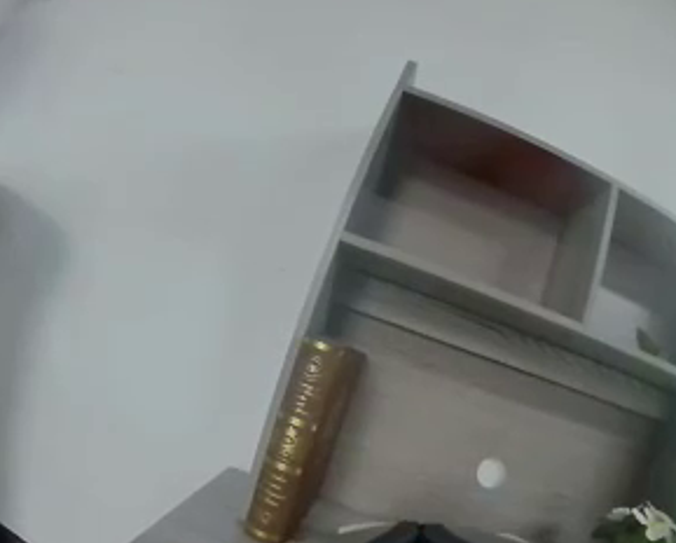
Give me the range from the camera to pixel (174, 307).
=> 54.0 cm
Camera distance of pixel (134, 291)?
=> 55.4 cm
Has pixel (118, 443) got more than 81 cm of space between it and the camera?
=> No
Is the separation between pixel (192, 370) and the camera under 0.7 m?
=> Yes
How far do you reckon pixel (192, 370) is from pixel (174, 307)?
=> 10.1 cm
